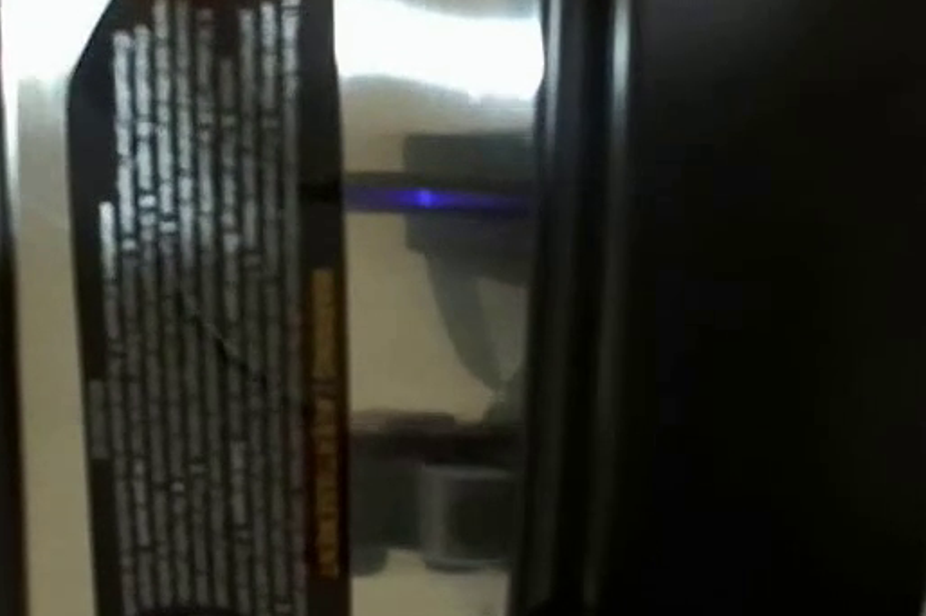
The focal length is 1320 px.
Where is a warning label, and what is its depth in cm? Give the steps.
Position in the image: (204, 78)
Endpoints: (76, 253), (341, 247)
Apparent span = √((341 - 76)² + (253 - 247)²) = 265 px
True span ≈ 3.7 cm
Depth = focal length × true span / apparent span = 1320 × 3.7 / 265 = 18.4 cm
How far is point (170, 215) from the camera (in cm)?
17.6
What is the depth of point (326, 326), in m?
0.18
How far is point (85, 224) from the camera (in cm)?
17.9
